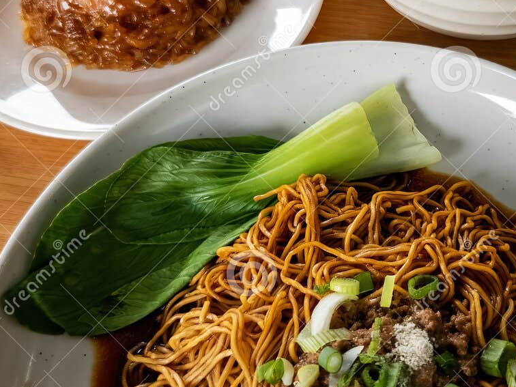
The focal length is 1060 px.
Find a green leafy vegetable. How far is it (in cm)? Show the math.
Location: (190, 212)
Edges: (3, 306), (404, 108)
Span in the image = sqrt((404 - 3)^2 + (306 - 108)^2) = 447 px
Physical span: about 14.6 cm
Distance = focal length * physical span / span in the image = 1060 * 14.6 / 447 = 34.6 cm
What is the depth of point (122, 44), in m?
0.396
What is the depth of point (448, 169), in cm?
36.0
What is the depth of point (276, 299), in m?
0.320
